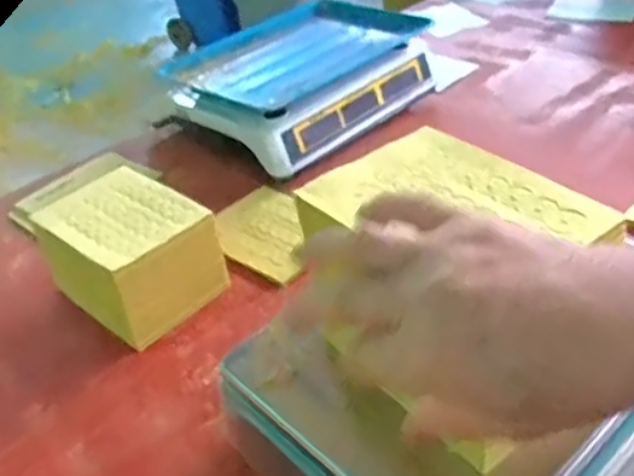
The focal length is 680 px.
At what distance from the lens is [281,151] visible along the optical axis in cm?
81.4

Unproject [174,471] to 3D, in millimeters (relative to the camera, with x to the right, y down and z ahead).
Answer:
(-111, 182, 536)

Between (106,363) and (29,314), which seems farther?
(29,314)

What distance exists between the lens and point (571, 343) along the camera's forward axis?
0.787 feet

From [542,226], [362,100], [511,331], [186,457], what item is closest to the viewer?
[511,331]

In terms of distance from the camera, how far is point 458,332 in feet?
0.818

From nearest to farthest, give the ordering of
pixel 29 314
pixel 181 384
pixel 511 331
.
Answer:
pixel 511 331, pixel 181 384, pixel 29 314

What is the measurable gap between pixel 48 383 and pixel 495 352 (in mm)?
491

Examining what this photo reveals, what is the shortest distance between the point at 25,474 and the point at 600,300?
0.484 m

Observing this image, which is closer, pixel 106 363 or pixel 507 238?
pixel 507 238

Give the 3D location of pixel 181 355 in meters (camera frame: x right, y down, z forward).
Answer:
(-0.125, 0.109, 0.637)

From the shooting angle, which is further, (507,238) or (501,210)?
(501,210)

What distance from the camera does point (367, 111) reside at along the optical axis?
0.887 meters

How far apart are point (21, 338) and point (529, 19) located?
95.1 centimetres

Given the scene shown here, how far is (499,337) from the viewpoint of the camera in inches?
9.65

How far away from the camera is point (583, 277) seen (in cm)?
24.9

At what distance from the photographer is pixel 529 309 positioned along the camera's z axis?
9.65 inches

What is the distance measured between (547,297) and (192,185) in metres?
0.706

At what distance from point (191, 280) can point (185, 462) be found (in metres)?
0.176

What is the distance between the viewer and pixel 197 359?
63.2 cm

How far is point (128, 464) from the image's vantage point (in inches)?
21.46

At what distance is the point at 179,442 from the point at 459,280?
37.2 centimetres

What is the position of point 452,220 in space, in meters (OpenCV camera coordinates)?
(0.056, -0.007, 0.282)
